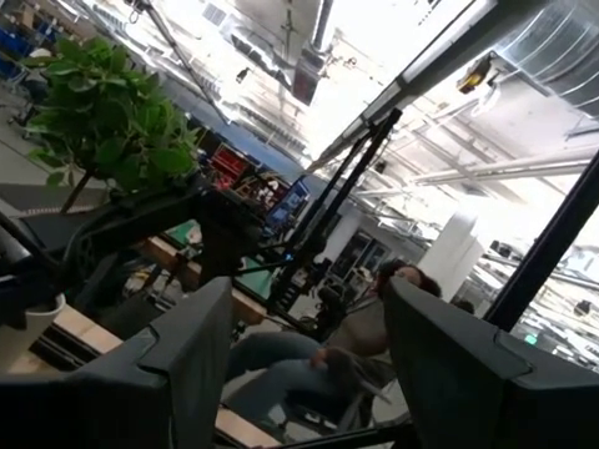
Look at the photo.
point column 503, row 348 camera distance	6.8 cm
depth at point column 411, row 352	8.8 cm
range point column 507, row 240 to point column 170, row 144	465.3 cm
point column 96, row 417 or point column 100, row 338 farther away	Point column 100, row 338
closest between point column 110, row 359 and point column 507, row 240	Point column 110, row 359
